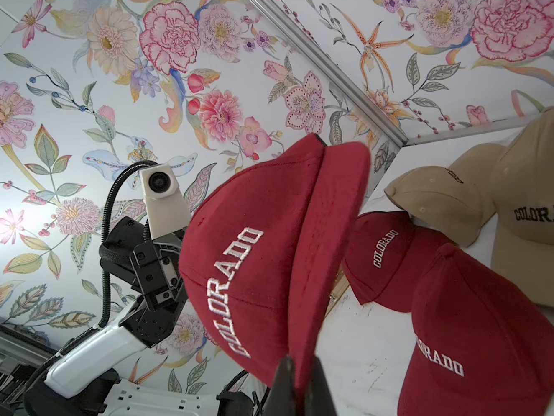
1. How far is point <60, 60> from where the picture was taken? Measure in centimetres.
72 centimetres
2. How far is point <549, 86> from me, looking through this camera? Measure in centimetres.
45 centimetres
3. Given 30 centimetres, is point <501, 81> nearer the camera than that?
no
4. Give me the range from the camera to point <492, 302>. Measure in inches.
11 inches
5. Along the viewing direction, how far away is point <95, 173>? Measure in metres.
0.76 metres
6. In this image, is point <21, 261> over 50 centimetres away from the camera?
yes
